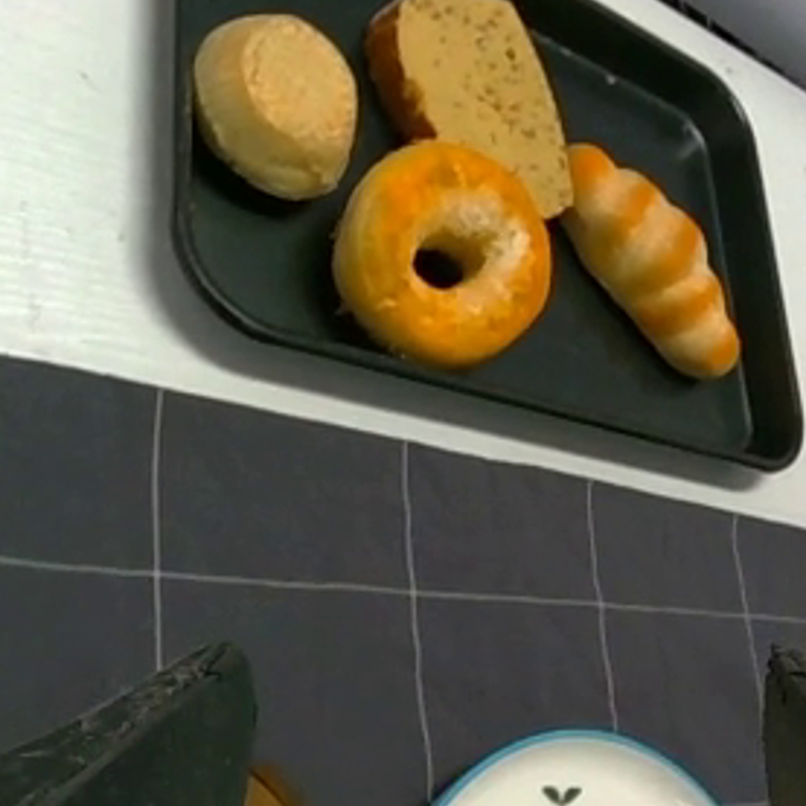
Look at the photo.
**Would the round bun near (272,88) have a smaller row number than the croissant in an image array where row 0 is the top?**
yes

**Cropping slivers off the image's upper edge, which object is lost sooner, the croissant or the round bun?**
the round bun

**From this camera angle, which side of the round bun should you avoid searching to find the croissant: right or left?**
left

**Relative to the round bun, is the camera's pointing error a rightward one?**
yes

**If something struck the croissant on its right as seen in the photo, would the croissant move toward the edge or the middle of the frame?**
the middle

